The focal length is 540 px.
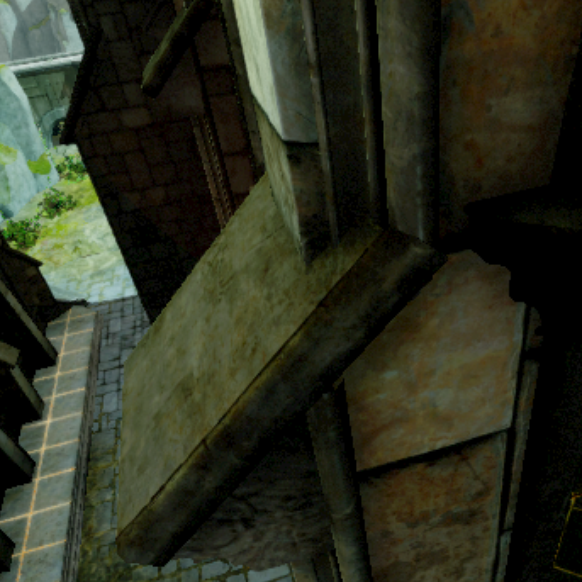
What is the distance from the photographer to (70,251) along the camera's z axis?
2616 cm

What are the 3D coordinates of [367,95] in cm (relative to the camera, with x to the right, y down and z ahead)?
(15, -35, 107)

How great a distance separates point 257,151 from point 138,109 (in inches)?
351

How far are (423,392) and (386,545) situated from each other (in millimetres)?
721

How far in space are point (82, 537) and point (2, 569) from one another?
1.66m

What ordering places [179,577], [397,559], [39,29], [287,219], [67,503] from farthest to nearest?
[39,29] > [67,503] > [179,577] > [397,559] > [287,219]

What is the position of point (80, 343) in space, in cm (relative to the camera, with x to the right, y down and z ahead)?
(-708, 193, 1929)

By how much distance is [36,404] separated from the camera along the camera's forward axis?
1620cm

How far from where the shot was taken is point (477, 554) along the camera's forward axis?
2.00 meters

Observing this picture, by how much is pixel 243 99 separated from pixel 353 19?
10.5 feet

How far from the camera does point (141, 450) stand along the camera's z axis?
163 centimetres

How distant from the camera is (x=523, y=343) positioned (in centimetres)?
147

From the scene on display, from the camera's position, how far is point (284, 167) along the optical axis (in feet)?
4.30

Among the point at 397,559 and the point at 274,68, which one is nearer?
the point at 274,68

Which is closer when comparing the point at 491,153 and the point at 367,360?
the point at 491,153

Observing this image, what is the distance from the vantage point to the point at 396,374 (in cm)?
143

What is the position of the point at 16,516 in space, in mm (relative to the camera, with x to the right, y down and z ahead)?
(-6612, 5515, 13184)

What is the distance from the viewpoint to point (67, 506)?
13.2 m

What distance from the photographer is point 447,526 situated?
1.85 meters

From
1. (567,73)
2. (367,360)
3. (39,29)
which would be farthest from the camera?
(39,29)

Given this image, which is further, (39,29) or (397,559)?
(39,29)

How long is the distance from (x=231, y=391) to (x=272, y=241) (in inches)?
18.6

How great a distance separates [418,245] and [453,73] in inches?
12.8
